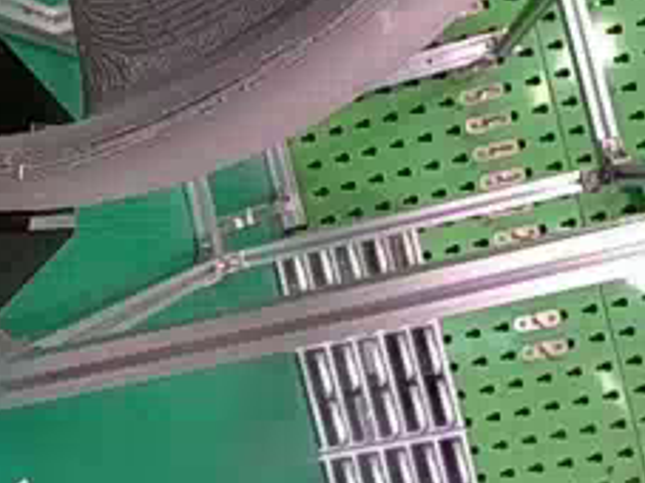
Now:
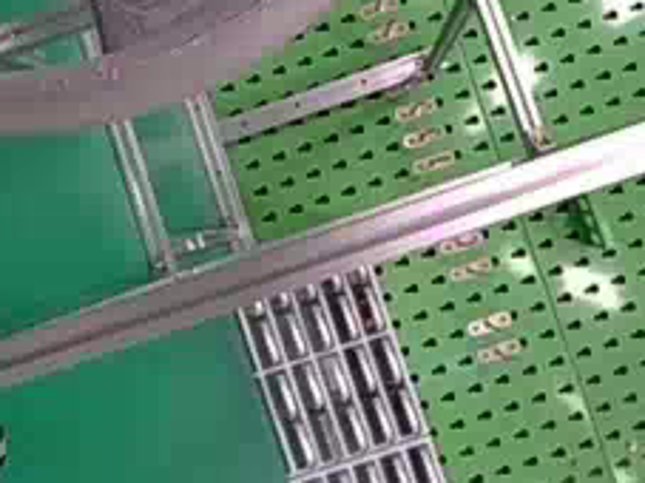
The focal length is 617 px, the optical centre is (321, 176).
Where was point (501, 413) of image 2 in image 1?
[539, 411]
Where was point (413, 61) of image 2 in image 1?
[484, 42]
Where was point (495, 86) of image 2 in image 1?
[569, 75]
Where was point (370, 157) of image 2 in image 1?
[429, 140]
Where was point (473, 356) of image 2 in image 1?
[516, 351]
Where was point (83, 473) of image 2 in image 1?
[115, 464]
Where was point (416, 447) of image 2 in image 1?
[449, 439]
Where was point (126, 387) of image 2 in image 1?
hidden
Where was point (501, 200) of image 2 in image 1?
[572, 268]
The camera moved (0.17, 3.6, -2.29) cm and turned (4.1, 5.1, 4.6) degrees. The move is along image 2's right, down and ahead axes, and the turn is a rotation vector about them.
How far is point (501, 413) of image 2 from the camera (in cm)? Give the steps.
Same point in image 1: (539, 411)
Lens distortion: small
Corrected for the turn = (539, 411) rotated by (-4.1, -5.1, -4.6) degrees = (504, 439)
Parallax in y = 439 − 413 = 26 px
Pixels from centre = 439 − 176 = 263 px
Depth = (focal length × move down − pixels from centre × move ahead) ÷ parallax = (617 × 3.6 − 263 × (-2.29)) ÷ 26 = (2221.2 − (-602.27)) ÷ 26 = 2823.47 ÷ 26 = 108.6 cm
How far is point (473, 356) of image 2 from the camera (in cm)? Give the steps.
Same point in image 1: (516, 351)
Lens distortion: small
Corrected for the turn = (516, 351) rotated by (-4.1, -5.1, -4.6) degrees = (476, 381)
Parallax in y = 381 − 356 = 25 px
Pixels from centre = 381 − 176 = 205 px
Depth = (focal length × move down − pixels from centre × move ahead) ÷ parallax = (617 × 3.6 − 205 × (-2.29)) ÷ 25 = (2221.2 − (-469.45)) ÷ 25 = 2690.65 ÷ 25 = 107.6 cm
